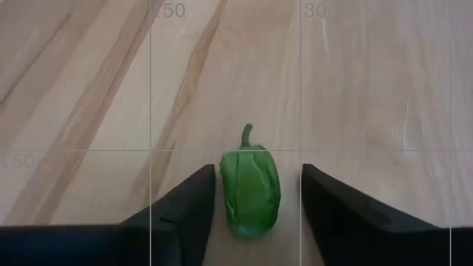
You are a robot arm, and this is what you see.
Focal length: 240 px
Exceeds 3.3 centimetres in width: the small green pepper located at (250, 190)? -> No.
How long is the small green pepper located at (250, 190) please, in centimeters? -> 5.1 centimetres.
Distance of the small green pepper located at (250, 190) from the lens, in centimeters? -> 9.3 centimetres.
